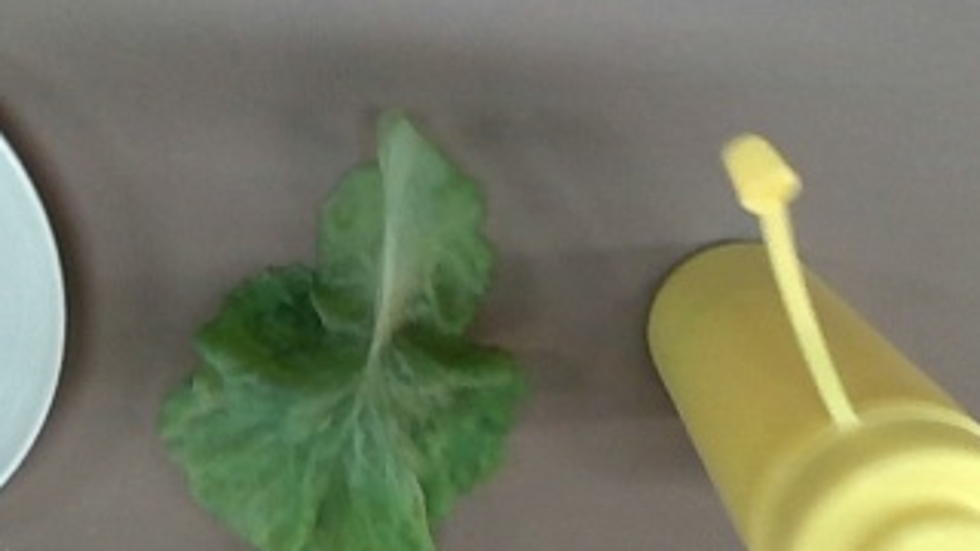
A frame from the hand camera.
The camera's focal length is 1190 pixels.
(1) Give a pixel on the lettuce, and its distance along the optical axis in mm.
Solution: (353,384), 404mm
